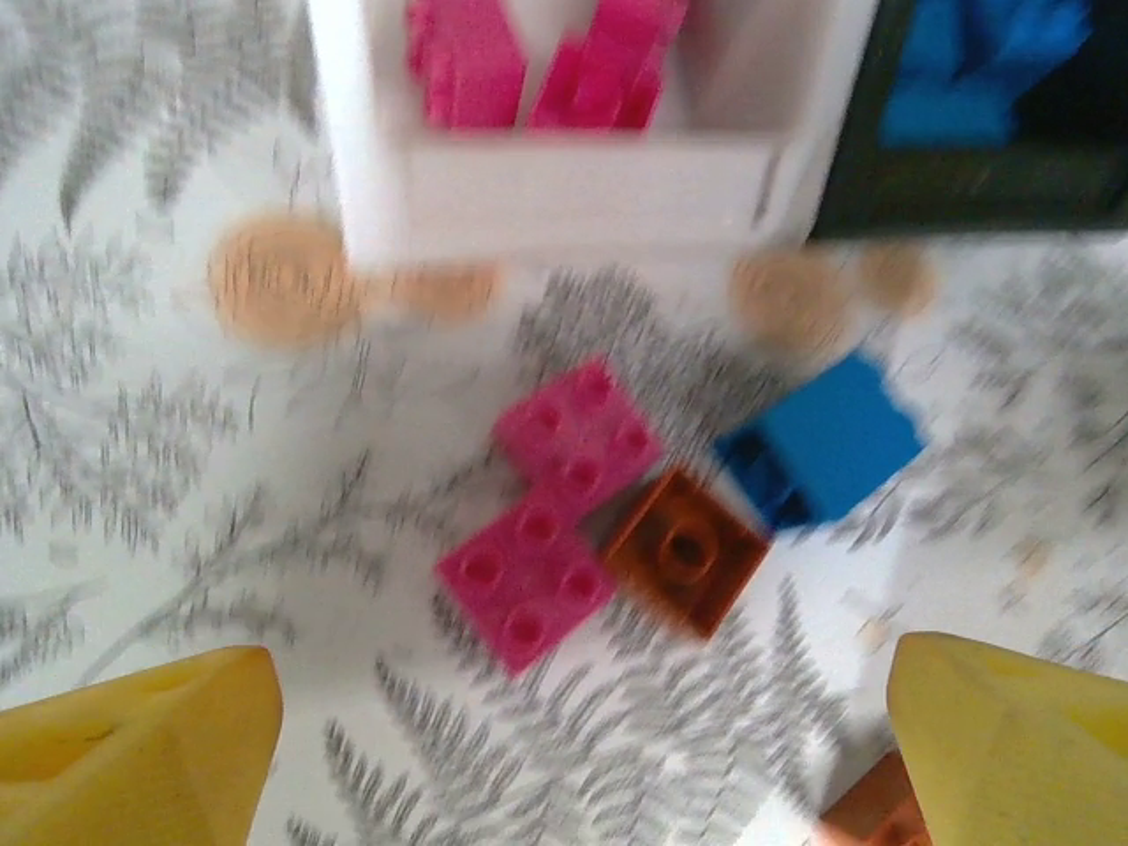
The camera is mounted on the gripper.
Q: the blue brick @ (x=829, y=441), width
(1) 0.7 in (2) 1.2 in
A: 2
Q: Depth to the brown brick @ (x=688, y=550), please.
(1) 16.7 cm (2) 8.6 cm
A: 1
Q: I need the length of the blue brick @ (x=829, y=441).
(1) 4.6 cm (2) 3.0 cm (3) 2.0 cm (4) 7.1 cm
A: 1
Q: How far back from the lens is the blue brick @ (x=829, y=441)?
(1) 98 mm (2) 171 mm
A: 2
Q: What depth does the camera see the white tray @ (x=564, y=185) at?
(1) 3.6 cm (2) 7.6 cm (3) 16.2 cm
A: 3
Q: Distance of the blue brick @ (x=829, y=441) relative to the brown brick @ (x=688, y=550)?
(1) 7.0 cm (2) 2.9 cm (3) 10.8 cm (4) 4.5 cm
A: 4
